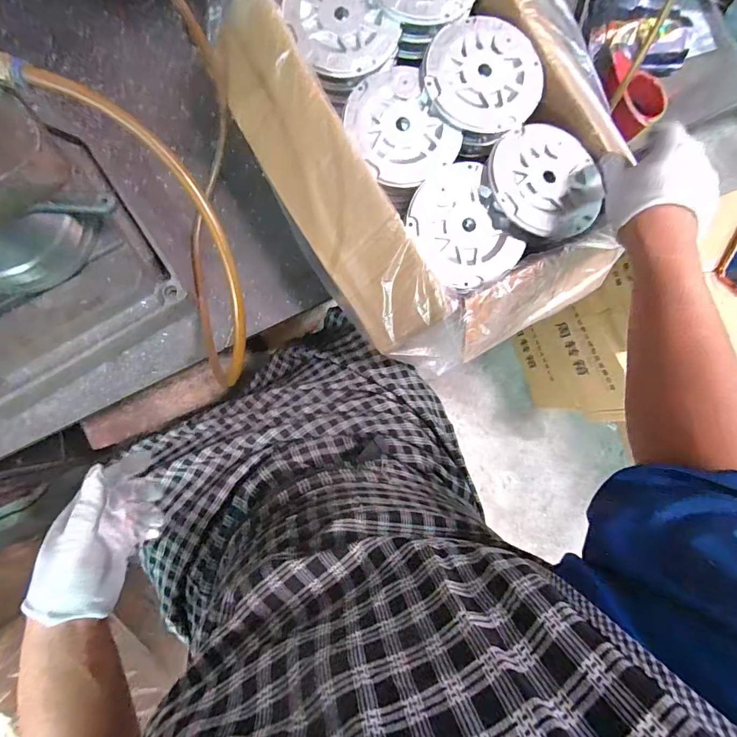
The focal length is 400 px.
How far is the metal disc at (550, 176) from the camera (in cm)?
44.9
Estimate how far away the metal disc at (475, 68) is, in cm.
45.9
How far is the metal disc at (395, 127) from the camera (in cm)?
45.6
